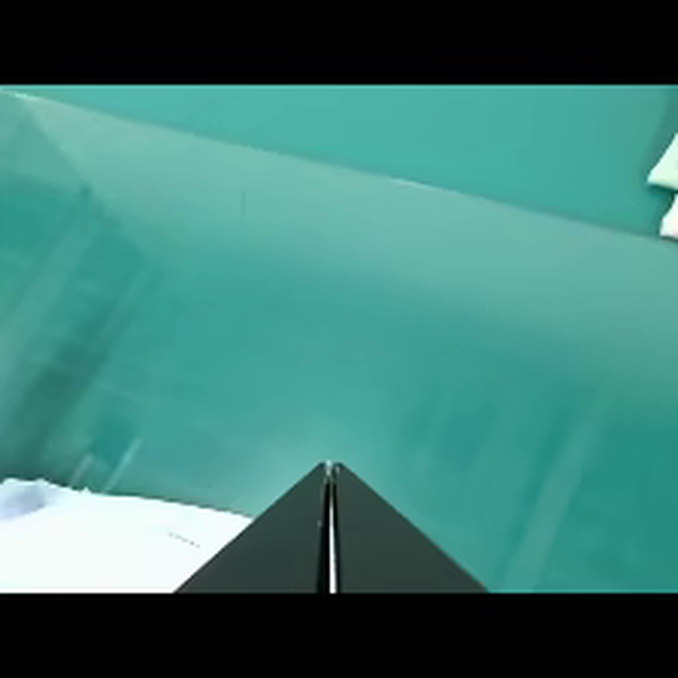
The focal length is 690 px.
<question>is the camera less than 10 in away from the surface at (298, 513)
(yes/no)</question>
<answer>yes</answer>
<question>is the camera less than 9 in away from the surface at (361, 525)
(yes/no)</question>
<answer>yes</answer>
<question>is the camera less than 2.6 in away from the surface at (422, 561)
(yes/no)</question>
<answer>no</answer>
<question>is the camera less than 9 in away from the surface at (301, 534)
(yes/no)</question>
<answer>yes</answer>
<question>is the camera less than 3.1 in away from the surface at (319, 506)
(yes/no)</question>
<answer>no</answer>
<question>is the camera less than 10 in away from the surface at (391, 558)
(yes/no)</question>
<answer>yes</answer>
